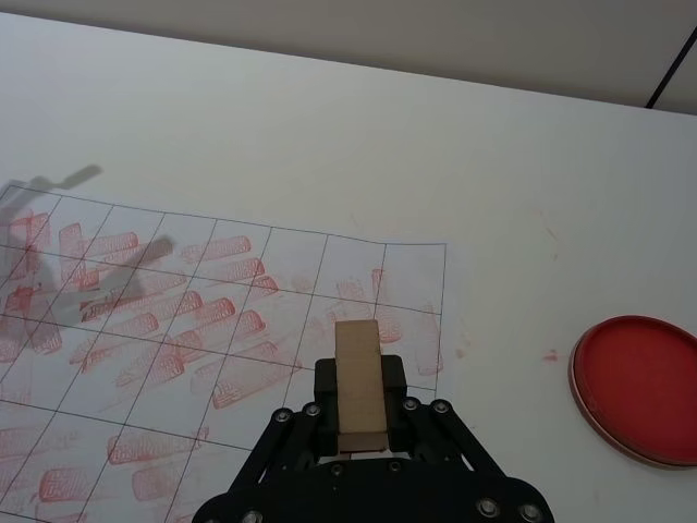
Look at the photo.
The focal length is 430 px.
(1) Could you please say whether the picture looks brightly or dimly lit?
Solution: It looks fairly dim, with soft, muted lighting.
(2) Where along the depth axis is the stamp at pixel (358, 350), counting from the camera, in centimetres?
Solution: 16.3 centimeters
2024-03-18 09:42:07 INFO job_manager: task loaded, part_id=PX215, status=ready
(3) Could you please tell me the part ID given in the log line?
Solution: The part ID is PX215.
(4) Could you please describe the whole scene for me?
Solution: A black gripper holds a small wooden block above a white surface. To the left is a sheet of paper with a drawn grid, covered in many red, roughly rectangular marks. A round red object sits at the right edge of the view.
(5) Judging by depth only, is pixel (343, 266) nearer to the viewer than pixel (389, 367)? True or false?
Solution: false
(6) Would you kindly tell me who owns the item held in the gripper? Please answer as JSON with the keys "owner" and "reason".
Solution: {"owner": null, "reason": "The photo does not show who owns it."}
